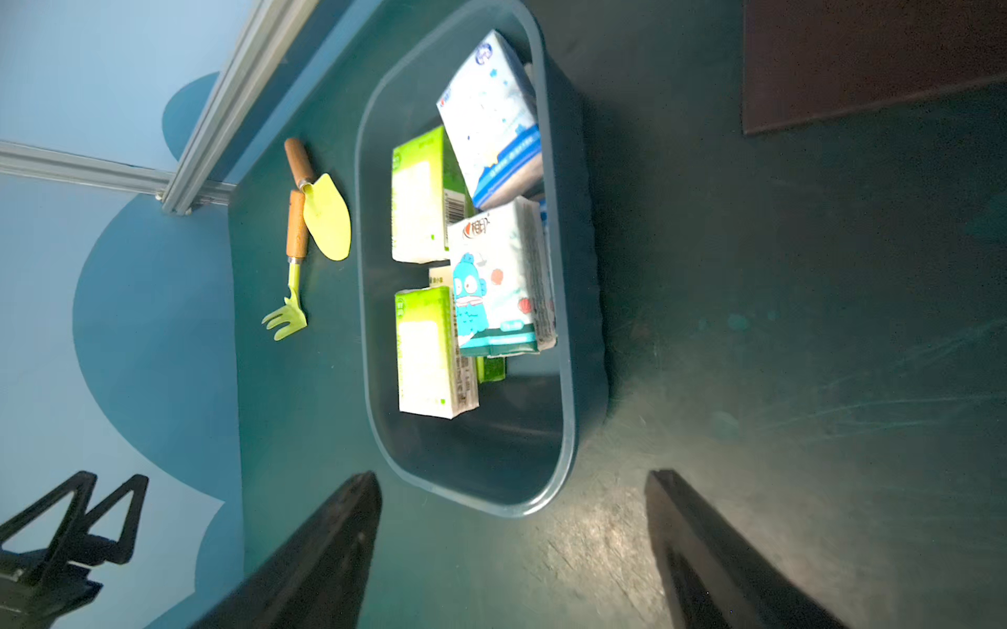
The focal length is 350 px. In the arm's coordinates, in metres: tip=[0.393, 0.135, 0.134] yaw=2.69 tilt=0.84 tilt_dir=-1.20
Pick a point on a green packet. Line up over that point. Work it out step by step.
Green packet: at (420, 196)
Where the gripper would land: (648, 412)
Error right in the picture ≈ -0.128 m
Error up in the picture ≈ 0.122 m
Picture right, in the arm's axes = (cos(yaw), sin(yaw)) = (cos(2.69), sin(2.69)) = (-0.900, 0.436)
Picture up, in the arm's axes = (-sin(yaw), cos(yaw)) = (-0.436, -0.900)
Move = error right * picture right + error up * picture up = -0.128 * (-0.900, 0.436) + 0.122 * (-0.436, -0.900) = (0.062, -0.166) m
Target = tip + move = (0.393, 0.135) + (0.062, -0.166) = (0.455, -0.031) m
Length of the move = sqrt(0.062^2 + (-0.166)^2) = 0.177 m
Lined up already (within 0.02 m)? 0.177 >= 0.02, so no
